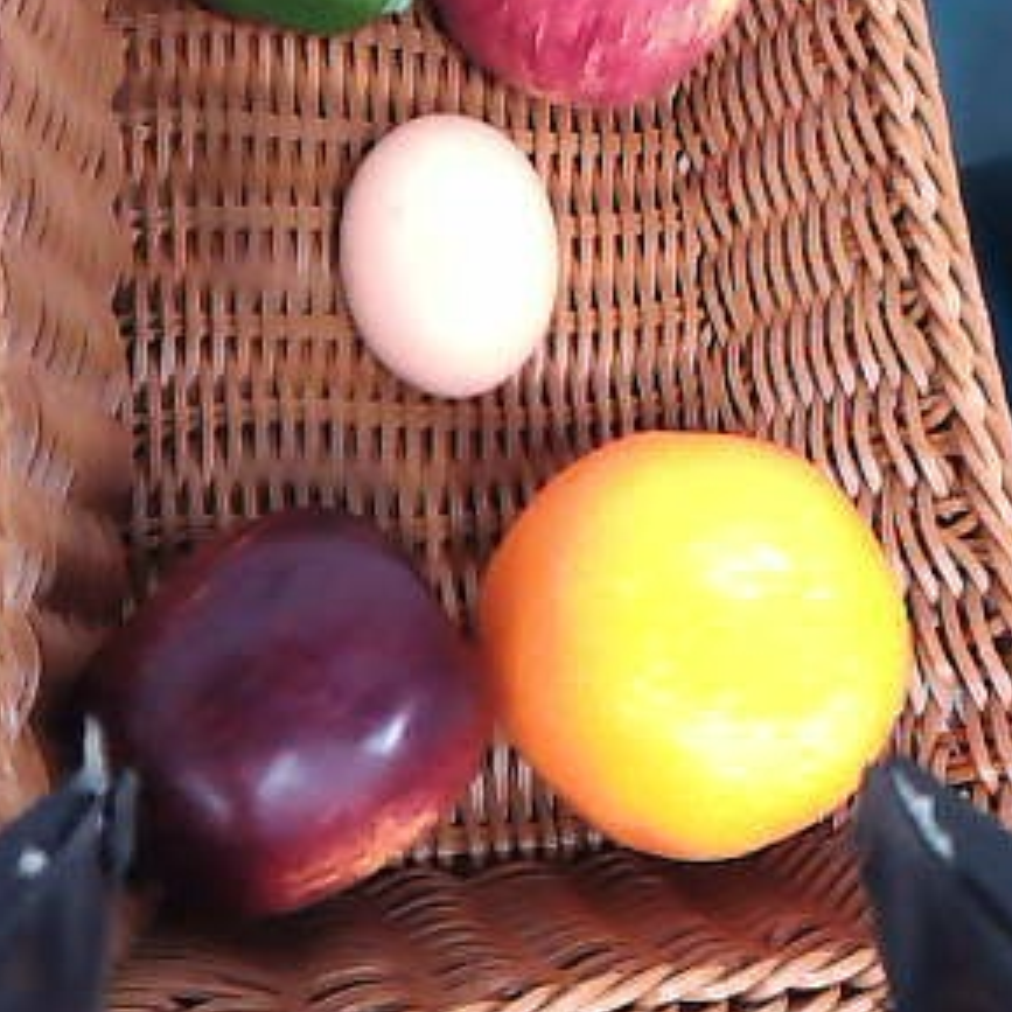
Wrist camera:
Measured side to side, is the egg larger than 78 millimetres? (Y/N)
N
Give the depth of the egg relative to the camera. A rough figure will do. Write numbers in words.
three hundred six millimetres
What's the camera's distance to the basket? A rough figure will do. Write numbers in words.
three hundred seventeen millimetres
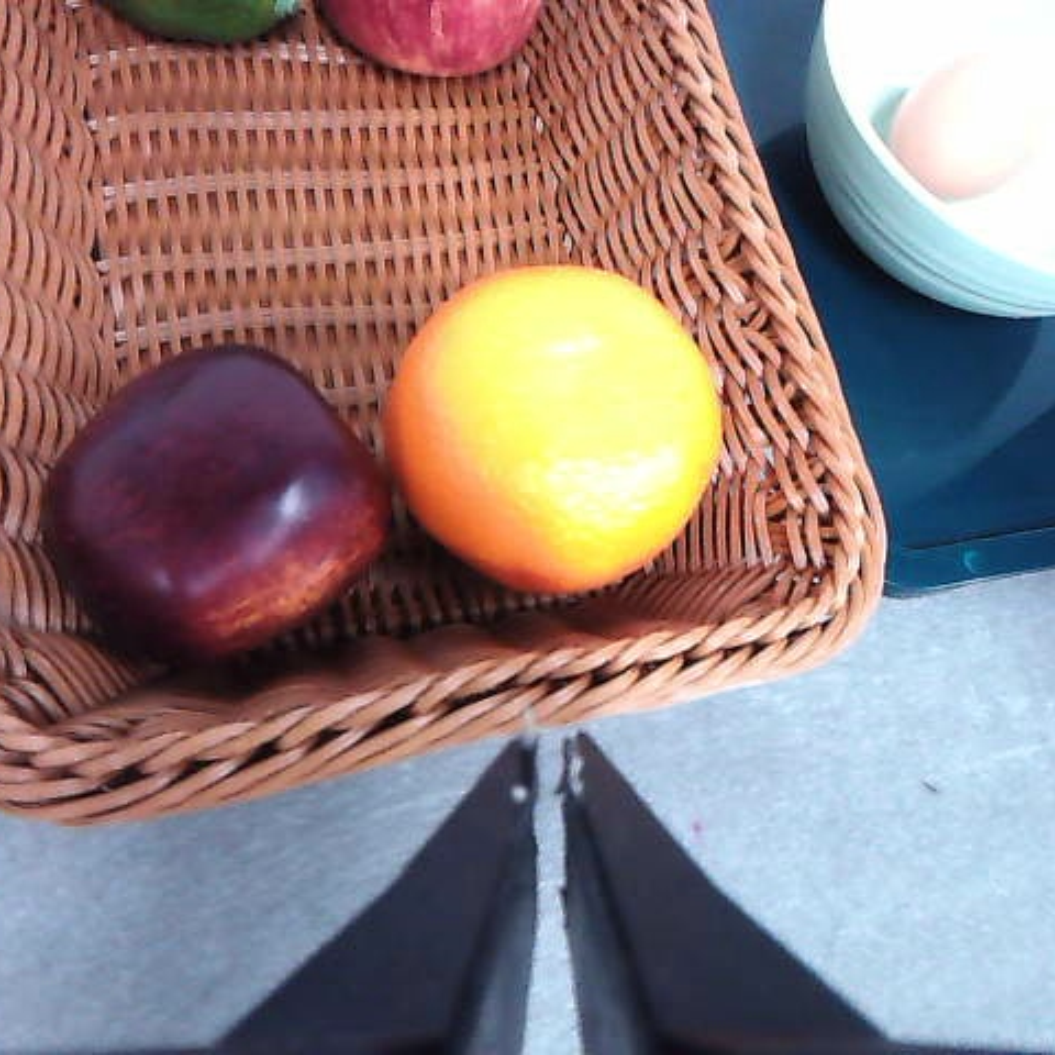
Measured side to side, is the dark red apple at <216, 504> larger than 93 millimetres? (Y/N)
N
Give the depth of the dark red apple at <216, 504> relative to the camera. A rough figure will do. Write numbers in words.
one hundred eighty-eight millimetres
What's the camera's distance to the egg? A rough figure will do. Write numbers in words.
three hundred forty-seven millimetres
